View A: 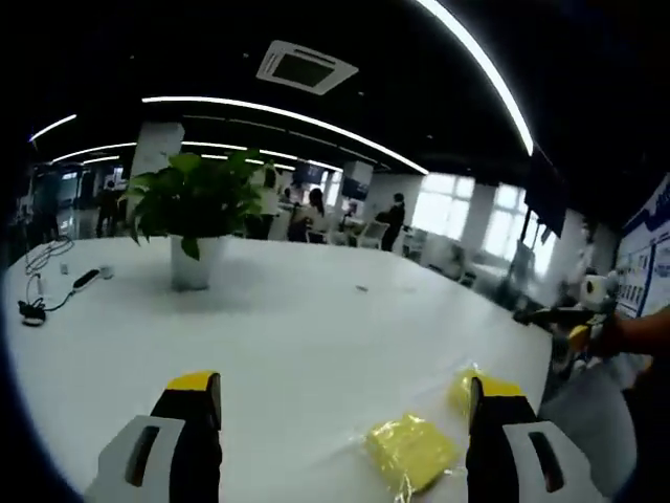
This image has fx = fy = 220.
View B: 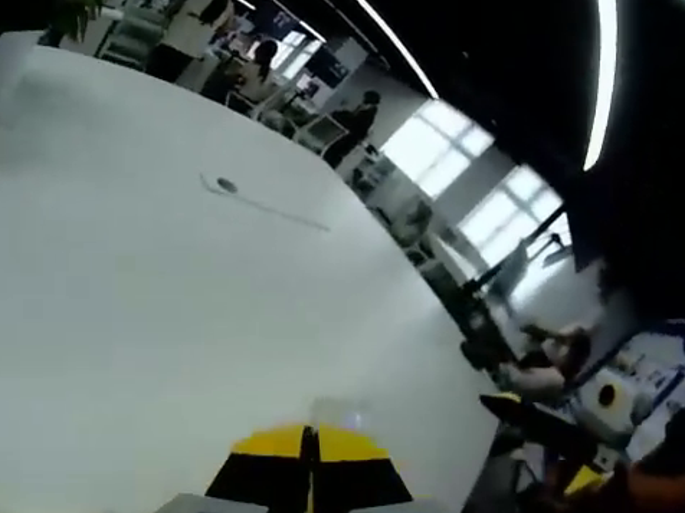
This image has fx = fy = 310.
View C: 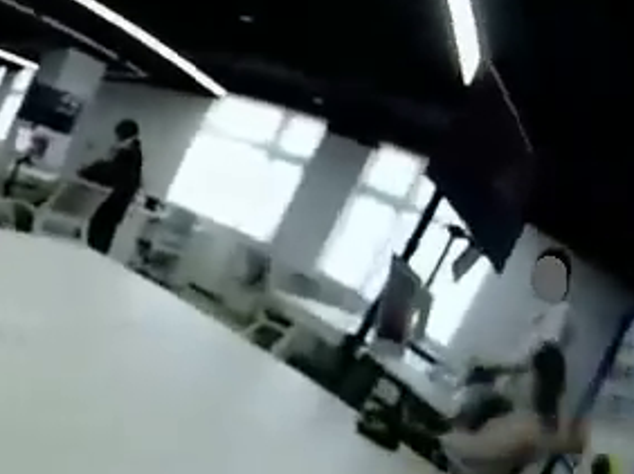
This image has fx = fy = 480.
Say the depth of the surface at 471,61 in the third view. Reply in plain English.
I'd estimate 2.552 metres.

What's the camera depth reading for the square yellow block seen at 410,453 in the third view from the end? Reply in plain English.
Somewhere near 0.160 metres.

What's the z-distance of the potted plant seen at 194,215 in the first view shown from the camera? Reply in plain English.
The potted plant seen at 194,215 in the first view shown sits about 0.355 metres away.

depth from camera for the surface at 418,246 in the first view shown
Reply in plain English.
Estimated at 4.886 metres.

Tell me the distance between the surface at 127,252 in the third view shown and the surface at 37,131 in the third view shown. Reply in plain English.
Just about 1.538 metres.

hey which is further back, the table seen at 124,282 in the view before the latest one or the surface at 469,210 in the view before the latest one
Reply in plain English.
My answer is the surface at 469,210 in the view before the latest one.

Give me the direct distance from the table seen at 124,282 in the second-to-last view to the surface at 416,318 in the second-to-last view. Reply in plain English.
Close to 0.580 metres.

